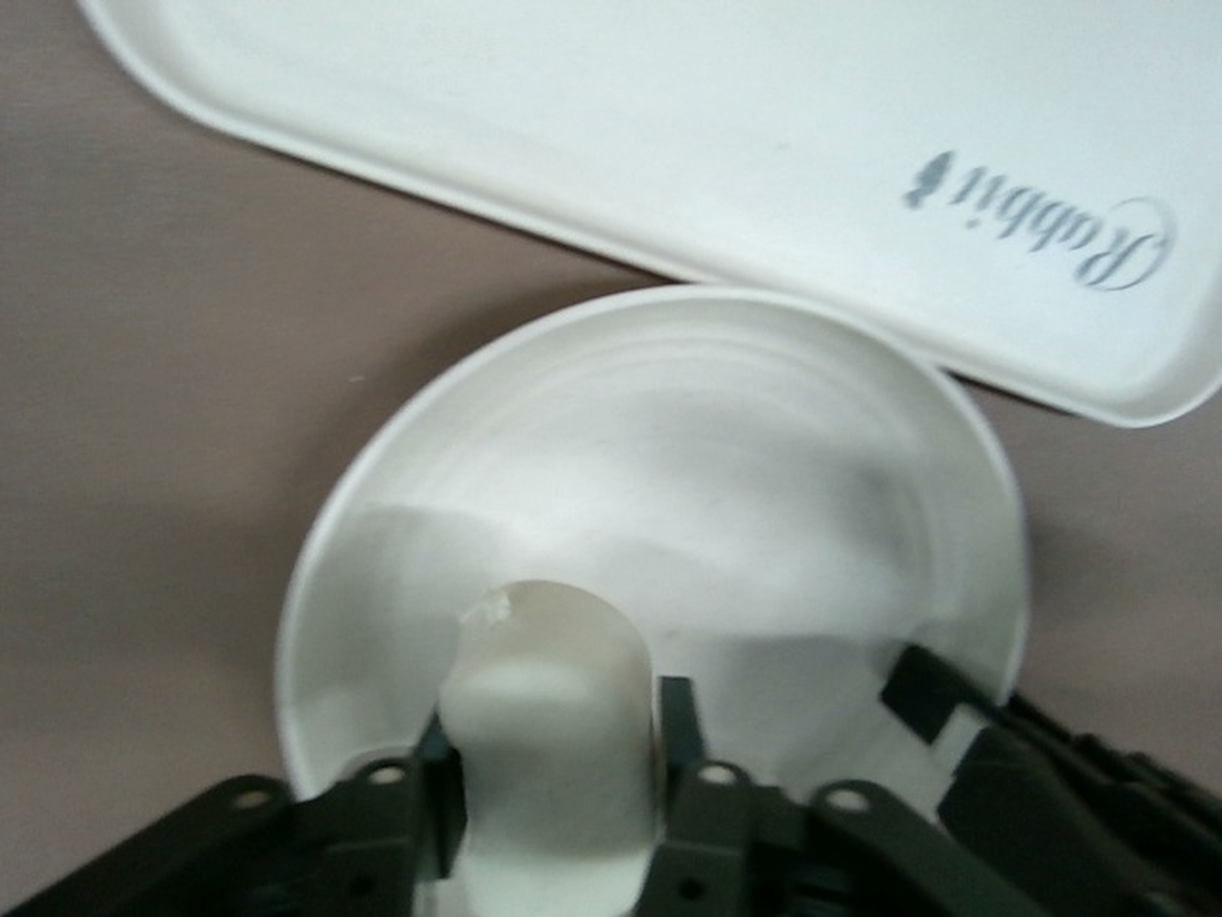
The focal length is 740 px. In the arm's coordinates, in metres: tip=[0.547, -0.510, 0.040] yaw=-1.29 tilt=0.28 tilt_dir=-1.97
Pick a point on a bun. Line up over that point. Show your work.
Bun: pixel (550, 726)
Where the gripper would land: (570, 746)
Offset right in the picture ≈ -0.007 m
Offset up in the picture ≈ 0.028 m
Picture right, in the arm's axes = (cos(yaw), sin(yaw)) = (cos(-1.29), sin(-1.29)) = (0.277, -0.961)
Picture up, in the arm's axes = (-sin(yaw), cos(yaw)) = (0.961, 0.277)
Move = offset right × picture right + offset up × picture up = -0.007 × (0.277, -0.961) + 0.028 × (0.961, 0.277) = (0.025, 0.014) m
Goal = tip + move = (0.547, -0.510) + (0.025, 0.014) = (0.572, -0.496) m
Distance to move = √(0.025² + 0.014²) = 0.029 m
Lined up to begin with (within 0.02 m)? 0.029 ≥ 0.02, so no
